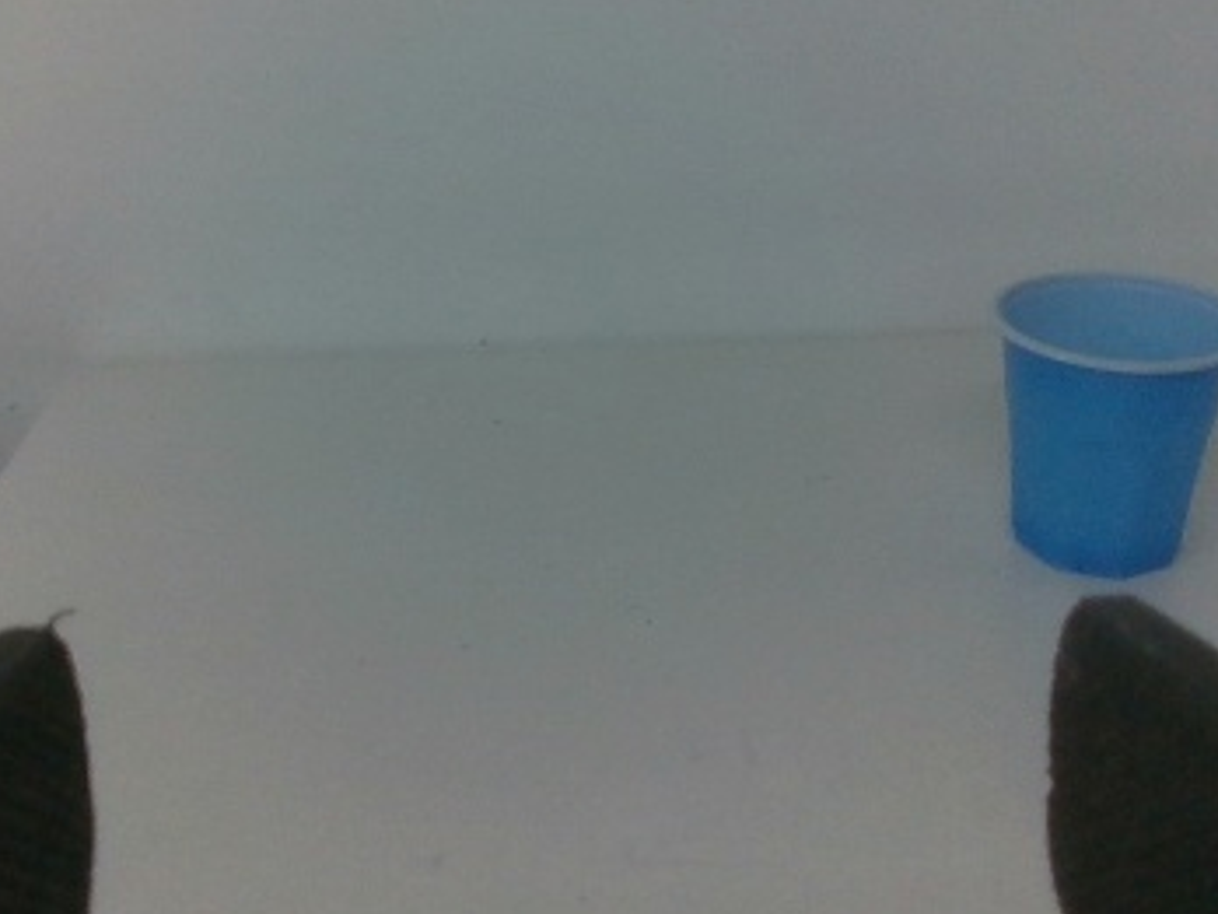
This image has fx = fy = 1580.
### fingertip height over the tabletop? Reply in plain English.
To bring its tips level with the tabletop, the hand must descend 19.4 centimeters.

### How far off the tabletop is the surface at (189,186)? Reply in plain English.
The surface at (189,186) is 7.4 centimeters above the tabletop.

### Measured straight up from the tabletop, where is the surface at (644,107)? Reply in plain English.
Measured up from the tabletop, the surface at (644,107) is at 9.8 centimeters.

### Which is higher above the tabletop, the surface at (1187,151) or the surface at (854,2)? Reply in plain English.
Of the surface at (1187,151) and the surface at (854,2), the surface at (854,2) is higher.

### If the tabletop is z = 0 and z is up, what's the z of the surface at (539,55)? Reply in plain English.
The surface at (539,55) is 12.1 centimeters above the tabletop.

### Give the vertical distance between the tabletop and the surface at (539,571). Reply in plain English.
Relative to the tabletop, the height of the surface at (539,571) is 0.0 centimeters.

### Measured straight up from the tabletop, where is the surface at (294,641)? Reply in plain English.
The surface at (294,641) is 0.0 centimeters above the tabletop.

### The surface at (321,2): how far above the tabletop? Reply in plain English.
Measured up from the tabletop, the surface at (321,2) is at 14.5 centimeters.

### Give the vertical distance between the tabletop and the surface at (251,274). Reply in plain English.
The surface at (251,274) is 3.5 centimeters above the tabletop.

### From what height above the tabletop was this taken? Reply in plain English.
The lens's height over the tabletop is 26.9 centimeters.

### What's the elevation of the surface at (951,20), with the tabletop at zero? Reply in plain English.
Relative to the tabletop, the height of the surface at (951,20) is 12.7 centimeters.

